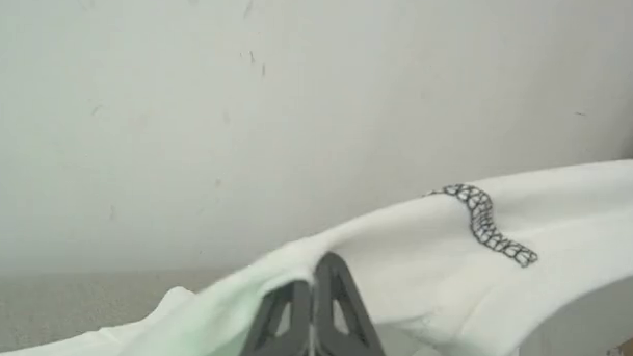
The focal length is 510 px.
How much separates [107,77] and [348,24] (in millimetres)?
278

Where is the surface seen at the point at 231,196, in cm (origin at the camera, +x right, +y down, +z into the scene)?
(-11.4, 2.6, 67.9)

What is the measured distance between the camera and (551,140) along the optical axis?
90.8 cm

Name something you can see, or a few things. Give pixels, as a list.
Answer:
- fabric (580,249)

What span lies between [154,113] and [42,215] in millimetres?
175

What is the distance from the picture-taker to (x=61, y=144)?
21.71 inches

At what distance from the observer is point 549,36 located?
767 mm

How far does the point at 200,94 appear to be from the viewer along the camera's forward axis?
58.6 cm

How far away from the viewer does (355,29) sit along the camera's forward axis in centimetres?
62.3

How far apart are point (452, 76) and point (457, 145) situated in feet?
0.41

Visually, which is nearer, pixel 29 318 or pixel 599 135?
pixel 29 318

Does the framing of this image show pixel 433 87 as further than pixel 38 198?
Yes

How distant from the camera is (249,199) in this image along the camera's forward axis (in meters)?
0.69

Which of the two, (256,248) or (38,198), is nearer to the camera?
(38,198)

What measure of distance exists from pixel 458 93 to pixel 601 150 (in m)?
0.43

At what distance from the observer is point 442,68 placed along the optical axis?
71.2cm

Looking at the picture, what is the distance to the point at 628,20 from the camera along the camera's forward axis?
821 millimetres

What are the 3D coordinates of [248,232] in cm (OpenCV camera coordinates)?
(-9.7, 7.9, 72.2)
